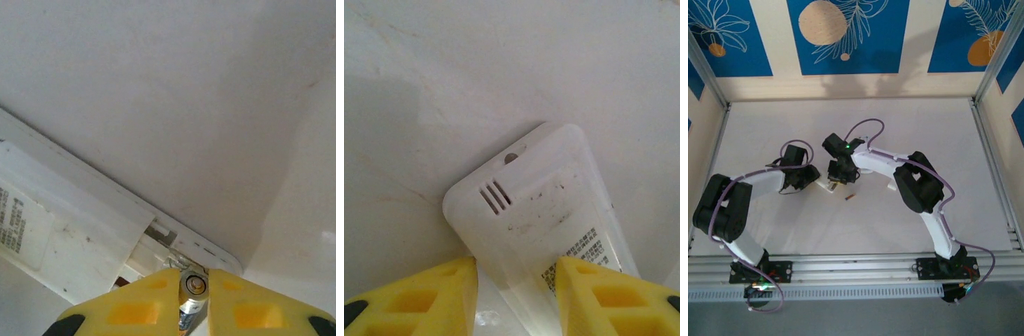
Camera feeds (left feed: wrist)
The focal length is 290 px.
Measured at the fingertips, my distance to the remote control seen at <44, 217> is 53 millimeters.
